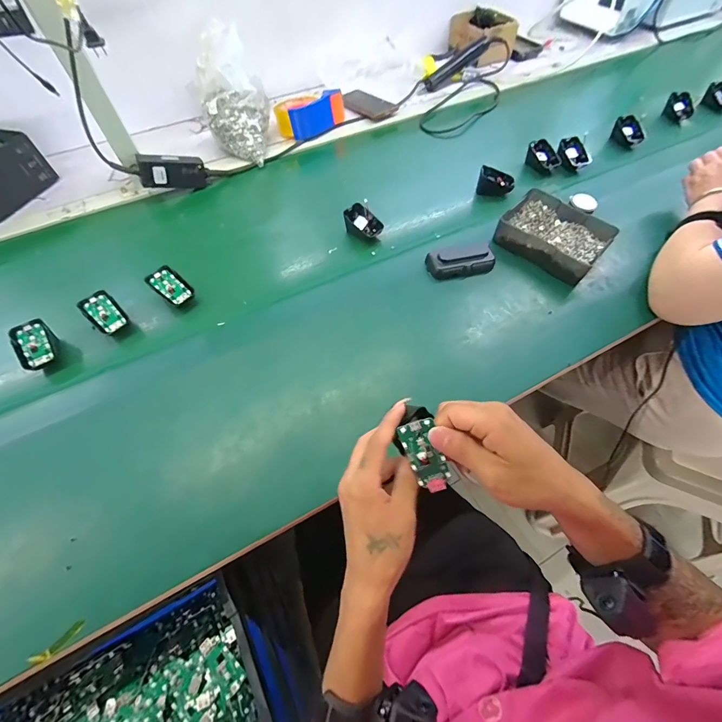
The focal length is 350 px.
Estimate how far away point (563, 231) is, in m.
0.56
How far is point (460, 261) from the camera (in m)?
0.56
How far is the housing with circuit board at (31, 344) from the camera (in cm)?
49.2
